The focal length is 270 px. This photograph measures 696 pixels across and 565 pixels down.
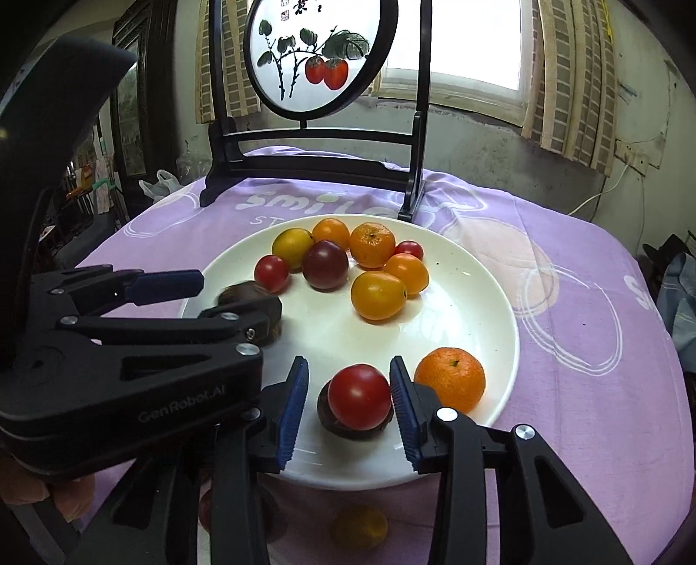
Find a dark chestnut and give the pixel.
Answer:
(353, 428)

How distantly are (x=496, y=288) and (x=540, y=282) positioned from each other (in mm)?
93

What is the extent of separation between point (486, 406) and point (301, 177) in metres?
0.39

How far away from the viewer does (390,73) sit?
2.302 feet

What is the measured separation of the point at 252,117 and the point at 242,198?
2.837ft

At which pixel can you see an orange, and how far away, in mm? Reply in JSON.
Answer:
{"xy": [450, 379], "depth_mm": 134}

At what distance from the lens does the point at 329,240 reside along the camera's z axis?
0.23 meters

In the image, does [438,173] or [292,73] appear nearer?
[292,73]

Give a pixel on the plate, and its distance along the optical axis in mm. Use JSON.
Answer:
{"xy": [470, 304], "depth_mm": 212}

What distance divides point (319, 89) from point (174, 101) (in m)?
1.38

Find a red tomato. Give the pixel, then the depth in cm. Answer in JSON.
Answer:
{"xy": [359, 396], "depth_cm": 11.0}

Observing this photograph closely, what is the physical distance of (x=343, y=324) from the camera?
0.681 ft

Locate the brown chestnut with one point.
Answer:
[244,296]

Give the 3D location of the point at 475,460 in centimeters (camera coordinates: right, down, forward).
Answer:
(3.4, 4.4, 5.6)

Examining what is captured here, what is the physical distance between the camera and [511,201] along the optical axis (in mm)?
364

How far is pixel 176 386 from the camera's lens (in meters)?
0.05

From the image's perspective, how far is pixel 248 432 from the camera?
6.8 cm

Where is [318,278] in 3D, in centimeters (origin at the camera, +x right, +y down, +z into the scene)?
(-2.6, -1.5, 22.1)

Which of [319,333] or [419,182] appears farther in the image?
[419,182]

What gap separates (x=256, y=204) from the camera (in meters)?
0.37

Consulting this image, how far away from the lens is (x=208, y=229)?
316mm
